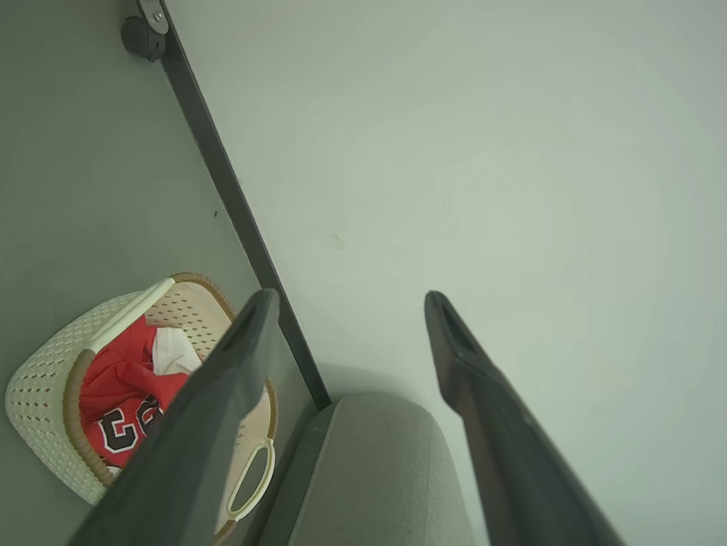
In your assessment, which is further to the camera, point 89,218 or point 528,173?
point 528,173

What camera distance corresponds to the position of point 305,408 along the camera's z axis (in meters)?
0.886

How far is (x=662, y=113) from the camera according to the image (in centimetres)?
51.8

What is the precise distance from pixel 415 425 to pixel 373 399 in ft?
0.394

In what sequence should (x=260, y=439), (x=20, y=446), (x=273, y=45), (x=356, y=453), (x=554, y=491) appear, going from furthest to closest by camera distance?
(x=356, y=453), (x=273, y=45), (x=260, y=439), (x=20, y=446), (x=554, y=491)

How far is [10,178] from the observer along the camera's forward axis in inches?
14.53

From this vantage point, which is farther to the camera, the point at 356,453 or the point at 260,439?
the point at 356,453

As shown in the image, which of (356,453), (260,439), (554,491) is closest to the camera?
(554,491)

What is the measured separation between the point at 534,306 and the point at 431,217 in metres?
0.258

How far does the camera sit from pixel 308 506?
2.030ft

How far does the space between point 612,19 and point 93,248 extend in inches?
29.04

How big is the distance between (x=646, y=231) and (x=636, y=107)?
0.635ft

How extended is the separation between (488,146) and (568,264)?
0.249 meters

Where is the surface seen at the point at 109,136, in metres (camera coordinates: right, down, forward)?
(-0.355, -0.192, 0.493)

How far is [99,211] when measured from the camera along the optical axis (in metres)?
0.465

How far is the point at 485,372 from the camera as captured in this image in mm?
78

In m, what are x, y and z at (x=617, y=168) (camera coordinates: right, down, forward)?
(0.383, -0.157, 0.562)

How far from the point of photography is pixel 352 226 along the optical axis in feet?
2.261

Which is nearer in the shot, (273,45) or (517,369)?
(273,45)

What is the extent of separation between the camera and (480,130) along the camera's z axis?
578 millimetres

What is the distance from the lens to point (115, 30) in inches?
20.58

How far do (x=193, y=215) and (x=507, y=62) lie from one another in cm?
54.8

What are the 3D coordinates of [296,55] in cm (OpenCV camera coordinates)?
(-10.4, -33.9, 57.4)
